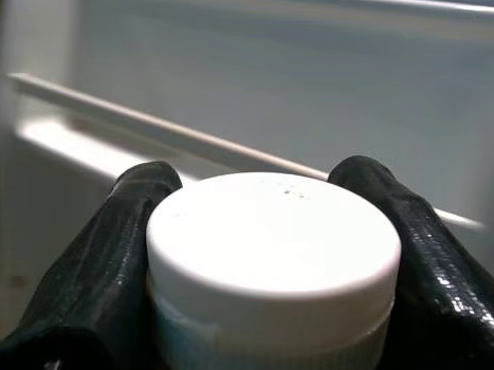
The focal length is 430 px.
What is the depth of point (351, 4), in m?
0.255
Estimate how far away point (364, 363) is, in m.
0.060
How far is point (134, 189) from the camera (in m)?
0.079
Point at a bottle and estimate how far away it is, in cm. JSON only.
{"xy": [274, 274], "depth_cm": 5.6}
